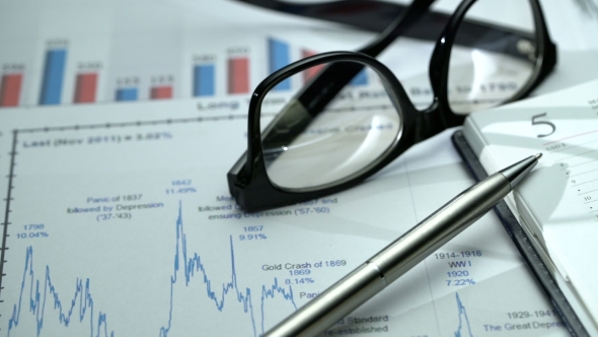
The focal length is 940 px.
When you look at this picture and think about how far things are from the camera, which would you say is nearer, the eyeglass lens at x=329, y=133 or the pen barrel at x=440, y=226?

The pen barrel

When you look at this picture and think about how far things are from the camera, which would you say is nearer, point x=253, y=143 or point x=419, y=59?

Point x=253, y=143

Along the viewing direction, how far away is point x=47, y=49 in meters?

0.368 meters

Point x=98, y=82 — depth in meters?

0.356 meters

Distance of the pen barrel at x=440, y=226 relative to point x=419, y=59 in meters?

0.098 meters

